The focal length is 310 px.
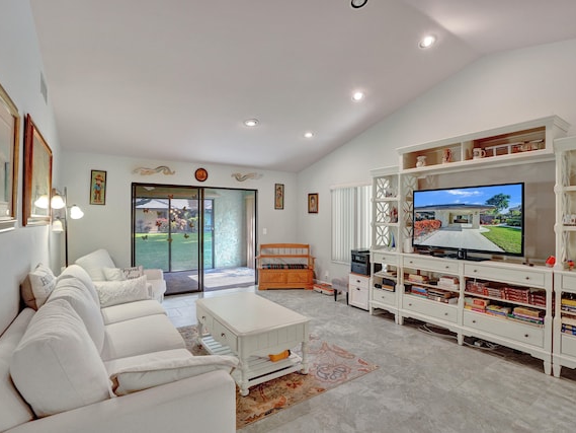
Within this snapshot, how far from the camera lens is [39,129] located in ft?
8.58

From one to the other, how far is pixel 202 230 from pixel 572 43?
17.5ft

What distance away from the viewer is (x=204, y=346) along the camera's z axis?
3.06 m

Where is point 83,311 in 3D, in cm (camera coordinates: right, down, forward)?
(-126, 59, 193)

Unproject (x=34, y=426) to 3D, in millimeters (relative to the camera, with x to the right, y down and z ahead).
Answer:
(-882, 730, 1084)

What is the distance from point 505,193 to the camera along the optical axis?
314 centimetres

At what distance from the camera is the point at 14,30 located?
1750 mm

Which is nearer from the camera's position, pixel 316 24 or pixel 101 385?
pixel 101 385

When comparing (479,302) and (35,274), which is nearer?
(35,274)

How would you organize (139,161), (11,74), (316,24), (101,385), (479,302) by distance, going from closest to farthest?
(101,385), (11,74), (316,24), (479,302), (139,161)

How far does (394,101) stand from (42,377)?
174 inches

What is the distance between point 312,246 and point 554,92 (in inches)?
167

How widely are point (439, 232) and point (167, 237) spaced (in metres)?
4.25

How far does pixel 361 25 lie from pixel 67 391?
325 cm

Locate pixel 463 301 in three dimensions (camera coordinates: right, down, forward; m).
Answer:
(1.85, 0.90, 3.32)

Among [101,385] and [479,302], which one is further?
[479,302]

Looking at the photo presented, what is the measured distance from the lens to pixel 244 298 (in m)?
3.33

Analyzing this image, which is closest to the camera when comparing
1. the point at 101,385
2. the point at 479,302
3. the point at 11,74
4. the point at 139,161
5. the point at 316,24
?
the point at 101,385

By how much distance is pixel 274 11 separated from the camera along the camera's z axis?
2556 millimetres

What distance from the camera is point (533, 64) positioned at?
3185 millimetres

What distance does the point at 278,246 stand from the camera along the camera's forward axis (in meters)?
6.12

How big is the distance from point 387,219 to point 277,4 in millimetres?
3021

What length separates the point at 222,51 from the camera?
9.61ft
